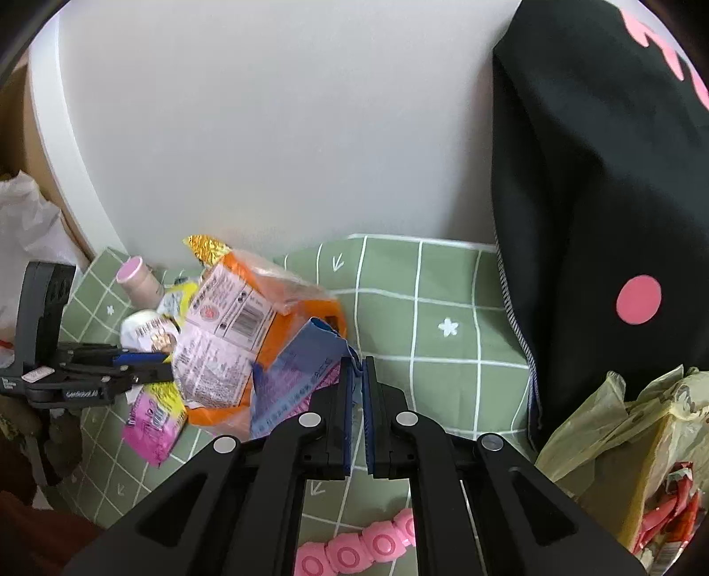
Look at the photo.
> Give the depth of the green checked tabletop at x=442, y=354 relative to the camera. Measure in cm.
Looks like 17.6 cm.
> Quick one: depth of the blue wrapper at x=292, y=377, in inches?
That's 5.0 in.
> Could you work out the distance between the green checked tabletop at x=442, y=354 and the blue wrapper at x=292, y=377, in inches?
About 4.1 in apart.
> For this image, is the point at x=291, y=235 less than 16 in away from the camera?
Yes
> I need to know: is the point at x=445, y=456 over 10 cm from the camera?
No
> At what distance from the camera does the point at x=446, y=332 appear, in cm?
18.3 cm or so.
